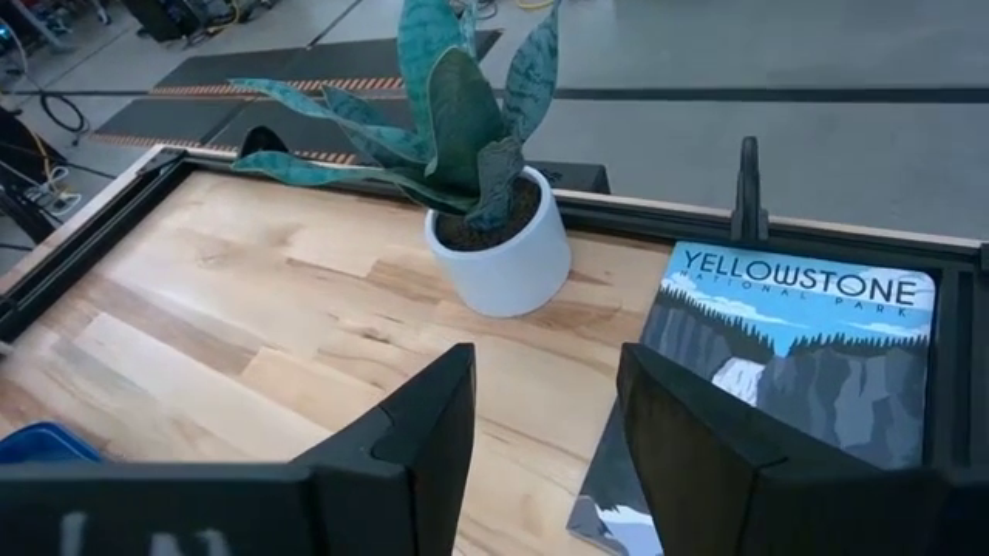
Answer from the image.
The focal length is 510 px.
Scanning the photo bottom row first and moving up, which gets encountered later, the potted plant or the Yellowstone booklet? the potted plant
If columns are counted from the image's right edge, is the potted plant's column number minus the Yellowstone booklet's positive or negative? positive
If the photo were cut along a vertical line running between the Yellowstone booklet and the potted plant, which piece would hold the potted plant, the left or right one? left
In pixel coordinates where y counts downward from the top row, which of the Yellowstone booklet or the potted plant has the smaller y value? the potted plant
